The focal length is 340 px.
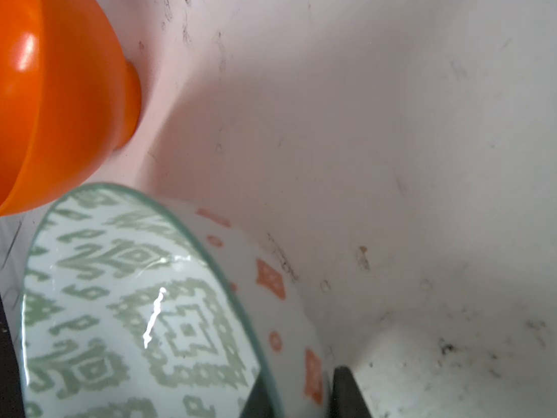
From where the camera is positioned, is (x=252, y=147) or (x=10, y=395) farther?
(x=10, y=395)

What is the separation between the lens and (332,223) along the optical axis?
11.9 cm

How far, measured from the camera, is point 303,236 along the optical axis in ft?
0.417

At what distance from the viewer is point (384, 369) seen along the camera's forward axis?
4.36 inches

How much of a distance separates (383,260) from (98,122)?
0.126m

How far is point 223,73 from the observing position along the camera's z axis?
5.86 inches

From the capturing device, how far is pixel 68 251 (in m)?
0.121

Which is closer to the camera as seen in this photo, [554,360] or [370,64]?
[554,360]

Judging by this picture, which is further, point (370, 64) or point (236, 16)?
point (236, 16)

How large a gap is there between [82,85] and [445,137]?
13.4 cm

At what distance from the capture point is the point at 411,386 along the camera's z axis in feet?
0.347

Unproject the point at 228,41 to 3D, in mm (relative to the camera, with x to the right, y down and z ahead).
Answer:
(-21, -68, 147)

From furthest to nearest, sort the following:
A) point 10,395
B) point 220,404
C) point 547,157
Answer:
point 10,395 > point 220,404 > point 547,157

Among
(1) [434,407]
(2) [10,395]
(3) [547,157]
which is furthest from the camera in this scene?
(2) [10,395]

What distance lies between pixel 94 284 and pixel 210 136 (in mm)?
71

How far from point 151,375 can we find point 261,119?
0.104 m

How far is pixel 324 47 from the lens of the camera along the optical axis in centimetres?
11.9

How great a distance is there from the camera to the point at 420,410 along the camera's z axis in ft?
0.342

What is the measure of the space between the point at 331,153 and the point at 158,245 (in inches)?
2.79

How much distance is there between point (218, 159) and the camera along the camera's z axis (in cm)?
15.3

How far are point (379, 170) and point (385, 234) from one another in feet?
0.063

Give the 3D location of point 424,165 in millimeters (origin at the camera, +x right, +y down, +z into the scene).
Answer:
(45, -13, 100)

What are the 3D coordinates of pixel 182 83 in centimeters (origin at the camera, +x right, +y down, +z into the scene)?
(-4.6, -5.7, 16.6)
